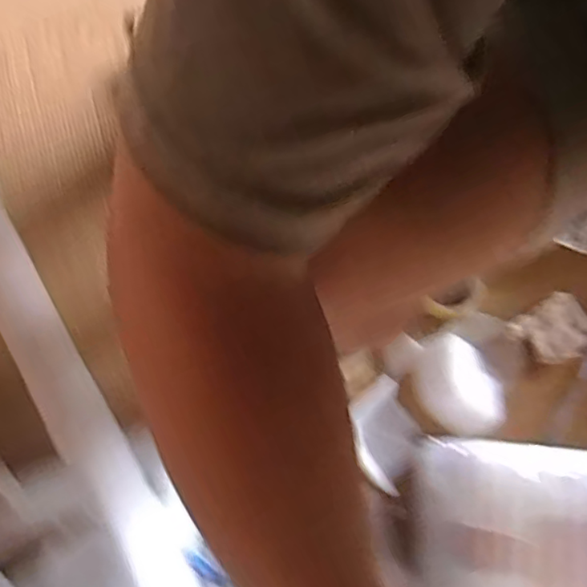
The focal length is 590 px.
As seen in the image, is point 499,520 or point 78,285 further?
point 78,285

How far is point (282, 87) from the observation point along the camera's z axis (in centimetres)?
17.3

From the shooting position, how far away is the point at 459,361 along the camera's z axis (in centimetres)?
84.8

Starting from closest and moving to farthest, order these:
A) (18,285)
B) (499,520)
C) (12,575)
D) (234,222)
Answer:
(234,222), (499,520), (12,575), (18,285)

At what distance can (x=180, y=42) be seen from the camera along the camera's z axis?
0.582ft

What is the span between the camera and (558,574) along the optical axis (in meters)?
0.613

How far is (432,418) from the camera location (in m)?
0.819

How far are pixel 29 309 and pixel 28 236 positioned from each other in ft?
0.349

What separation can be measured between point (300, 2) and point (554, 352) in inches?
30.40

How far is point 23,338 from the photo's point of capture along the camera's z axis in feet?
2.758

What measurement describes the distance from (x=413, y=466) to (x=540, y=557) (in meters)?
0.221

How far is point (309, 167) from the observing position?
0.186 meters

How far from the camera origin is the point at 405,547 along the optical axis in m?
0.775

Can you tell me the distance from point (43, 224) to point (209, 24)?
774mm

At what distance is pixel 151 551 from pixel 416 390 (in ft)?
1.381

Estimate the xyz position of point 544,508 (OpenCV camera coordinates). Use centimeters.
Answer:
(26.4, 22.5, 61.7)

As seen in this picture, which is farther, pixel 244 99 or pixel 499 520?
pixel 499 520

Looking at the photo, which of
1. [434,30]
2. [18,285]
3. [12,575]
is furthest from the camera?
[18,285]

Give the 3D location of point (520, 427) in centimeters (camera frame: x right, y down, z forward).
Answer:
(31.3, 18.5, 81.2)

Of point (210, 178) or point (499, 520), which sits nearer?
point (210, 178)

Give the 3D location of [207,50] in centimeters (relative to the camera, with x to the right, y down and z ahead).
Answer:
(-2.5, -7.1, 17.2)

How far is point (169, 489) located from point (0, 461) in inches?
9.08

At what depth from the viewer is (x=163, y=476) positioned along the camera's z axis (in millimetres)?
756
